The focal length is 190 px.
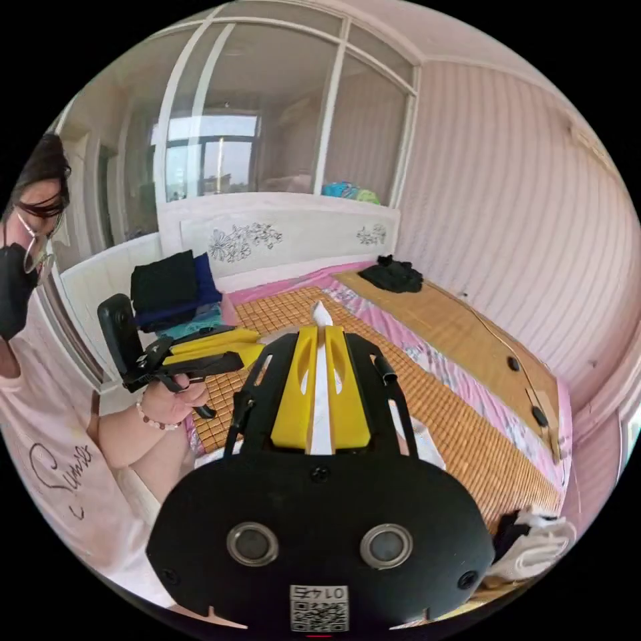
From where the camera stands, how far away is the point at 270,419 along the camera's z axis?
0.064m

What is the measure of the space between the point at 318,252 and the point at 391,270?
0.620m

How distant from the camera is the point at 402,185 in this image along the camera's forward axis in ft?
4.672

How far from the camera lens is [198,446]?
41.5cm

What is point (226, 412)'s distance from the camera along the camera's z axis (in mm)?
515

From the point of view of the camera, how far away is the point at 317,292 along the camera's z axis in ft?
3.778

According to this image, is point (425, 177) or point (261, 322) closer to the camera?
point (261, 322)

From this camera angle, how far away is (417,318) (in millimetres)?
1102

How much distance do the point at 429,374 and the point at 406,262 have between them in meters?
1.295

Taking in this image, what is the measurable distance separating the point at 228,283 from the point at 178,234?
391 mm

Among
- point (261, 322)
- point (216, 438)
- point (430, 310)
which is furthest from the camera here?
point (430, 310)

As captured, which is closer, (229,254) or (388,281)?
(229,254)

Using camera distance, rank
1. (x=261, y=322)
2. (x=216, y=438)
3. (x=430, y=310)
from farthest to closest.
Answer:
1. (x=430, y=310)
2. (x=261, y=322)
3. (x=216, y=438)

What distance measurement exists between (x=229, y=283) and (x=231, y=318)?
332 millimetres

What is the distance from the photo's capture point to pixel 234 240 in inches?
34.93

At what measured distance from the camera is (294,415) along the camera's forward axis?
0.066 metres

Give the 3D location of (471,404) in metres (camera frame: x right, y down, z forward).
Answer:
(0.667, 0.344, 0.628)

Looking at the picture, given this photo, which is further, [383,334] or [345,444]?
[383,334]

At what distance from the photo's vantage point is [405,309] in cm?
115.7

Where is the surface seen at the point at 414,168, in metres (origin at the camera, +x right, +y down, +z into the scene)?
(0.881, -1.490, 1.259)

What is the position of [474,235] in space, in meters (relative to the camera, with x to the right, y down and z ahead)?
(1.280, -0.763, 1.139)

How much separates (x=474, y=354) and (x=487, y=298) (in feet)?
2.455

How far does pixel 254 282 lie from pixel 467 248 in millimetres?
1719
